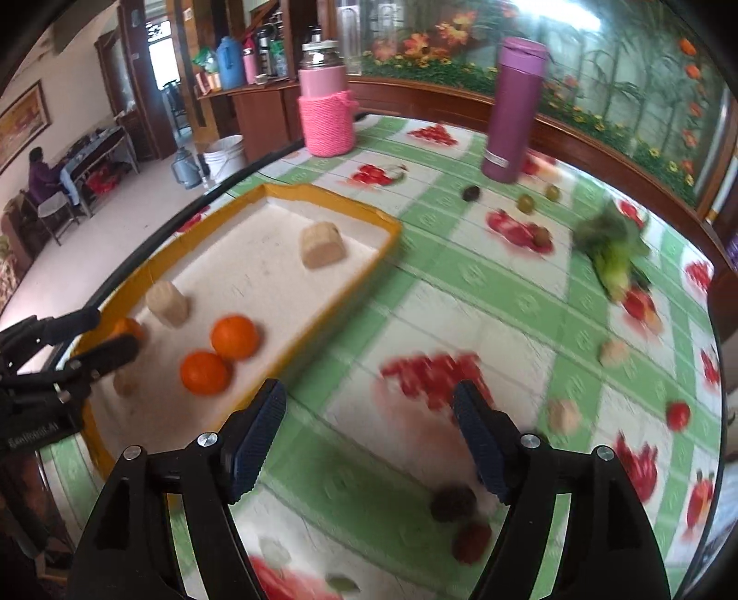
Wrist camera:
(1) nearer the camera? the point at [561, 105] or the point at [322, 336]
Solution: point at [322, 336]
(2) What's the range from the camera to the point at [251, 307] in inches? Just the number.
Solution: 8.9
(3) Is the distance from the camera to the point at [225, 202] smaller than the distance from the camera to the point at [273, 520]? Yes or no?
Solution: no
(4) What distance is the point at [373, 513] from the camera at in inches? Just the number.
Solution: 5.4
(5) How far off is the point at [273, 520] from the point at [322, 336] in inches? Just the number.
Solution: 5.0
